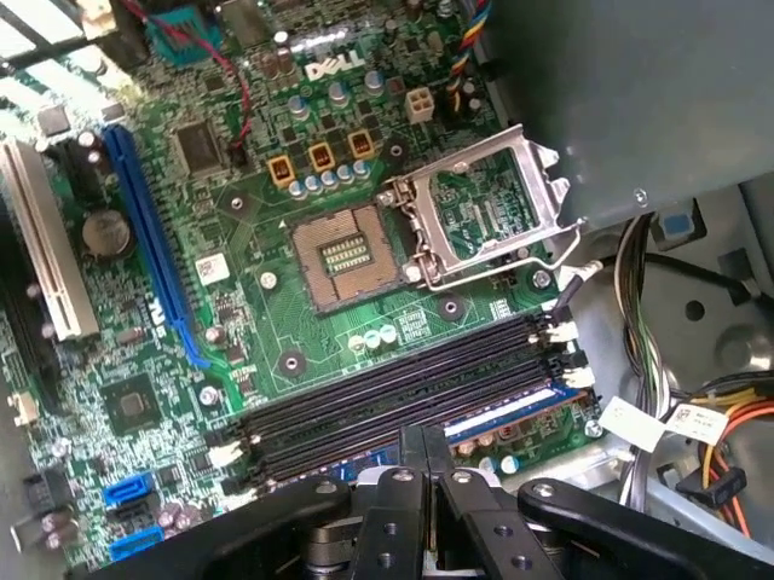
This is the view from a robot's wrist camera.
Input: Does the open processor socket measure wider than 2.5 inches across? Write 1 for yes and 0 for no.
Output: 0
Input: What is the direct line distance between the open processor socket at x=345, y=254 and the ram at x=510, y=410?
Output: approx 4 inches
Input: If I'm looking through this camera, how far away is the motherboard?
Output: Approximately 8 inches.
